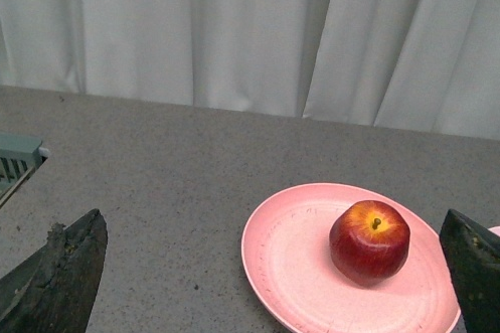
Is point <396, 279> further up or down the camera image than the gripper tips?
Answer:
down
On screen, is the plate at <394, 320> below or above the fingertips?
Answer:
below
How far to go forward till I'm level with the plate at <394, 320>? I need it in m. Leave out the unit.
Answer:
0.175
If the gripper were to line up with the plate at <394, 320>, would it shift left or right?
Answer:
right
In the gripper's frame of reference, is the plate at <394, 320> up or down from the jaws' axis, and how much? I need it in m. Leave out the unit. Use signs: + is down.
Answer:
0.271
